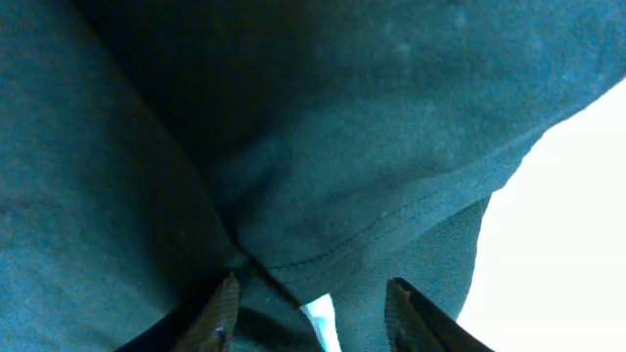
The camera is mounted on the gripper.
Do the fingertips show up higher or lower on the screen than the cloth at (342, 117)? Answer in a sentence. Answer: In the 2D image, the fingertips appear lower than the cloth at (342, 117).
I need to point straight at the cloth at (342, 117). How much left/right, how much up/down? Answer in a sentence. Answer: The end effector points straight at the cloth at (342, 117) after shifting 0.4 in to the right and 1.8 in up.
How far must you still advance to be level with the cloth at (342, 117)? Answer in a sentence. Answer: Ignoring sideways offset, the cloth at (342, 117) is ahead of the fingertips along the approach axis by 0.9 in.
